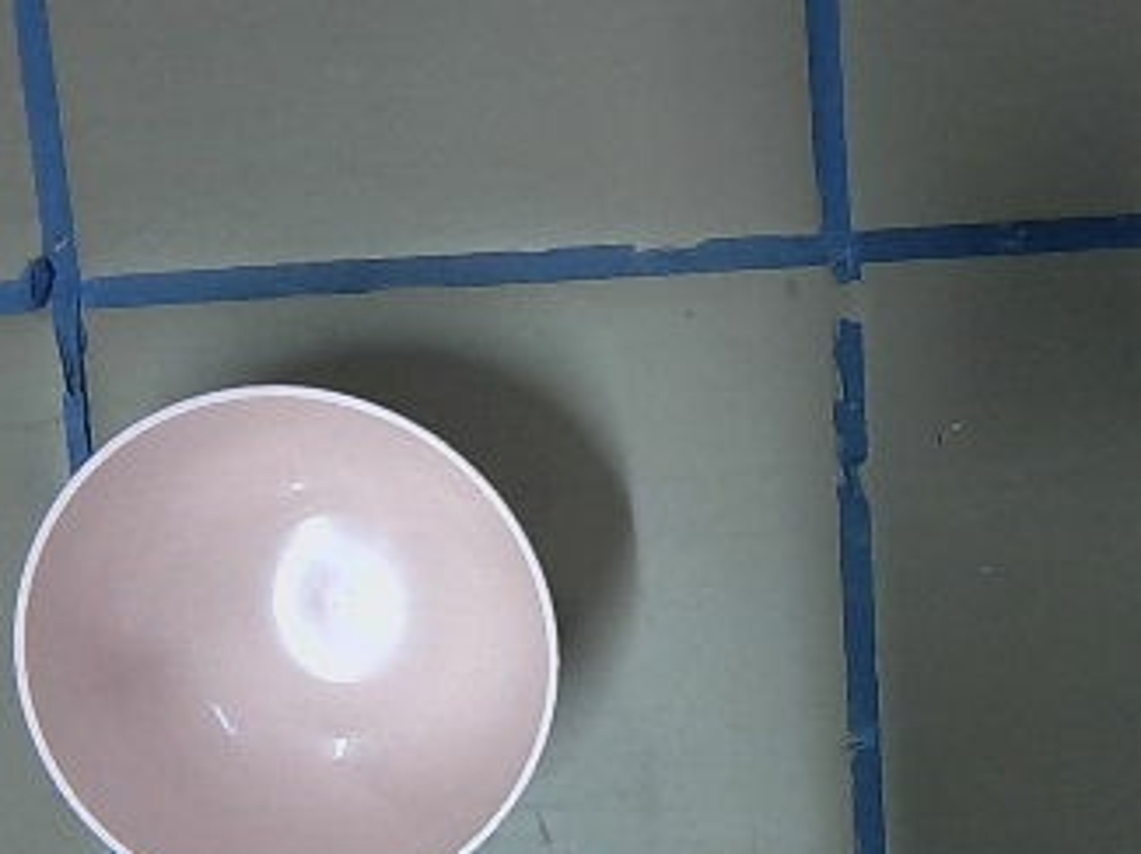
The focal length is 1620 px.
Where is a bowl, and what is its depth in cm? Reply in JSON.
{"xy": [285, 610], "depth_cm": 50.3}
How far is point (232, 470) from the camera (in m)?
0.482
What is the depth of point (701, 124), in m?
0.486
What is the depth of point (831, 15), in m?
0.481
